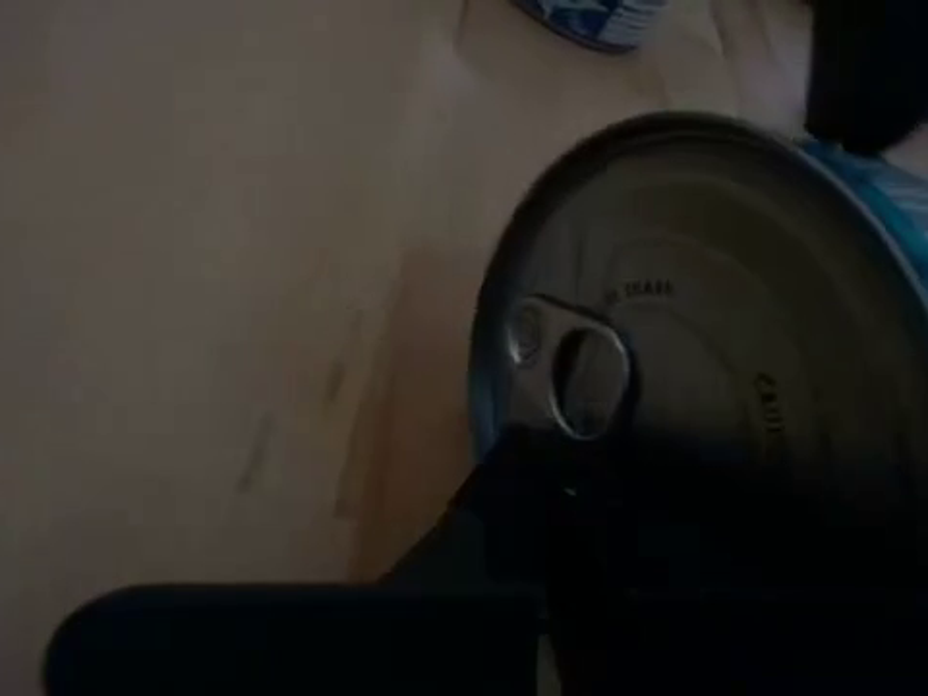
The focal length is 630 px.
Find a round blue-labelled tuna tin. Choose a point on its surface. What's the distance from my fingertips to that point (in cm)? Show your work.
Where the fingertips would meet: pixel (546, 462), depth ≈ 11.0 cm
Round blue-labelled tuna tin: pixel (820, 302), depth ≈ 7.2 cm
Forward = object depth - fingertip depth = 7.2 - 11.0 = -3.8 cm
Right of the fingertips ≈ 2.8 cm
Down from the fingertips ≈ -2.5 cm
Straight-line distance = sqrt(forward^2 + right^2 + down^2) = sqrt((-3.8)^2 + 2.8^2 + (-2.5)^2) = 5.3 cm
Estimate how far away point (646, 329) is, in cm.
9.3
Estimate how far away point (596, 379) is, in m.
0.10
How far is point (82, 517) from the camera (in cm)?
9.1
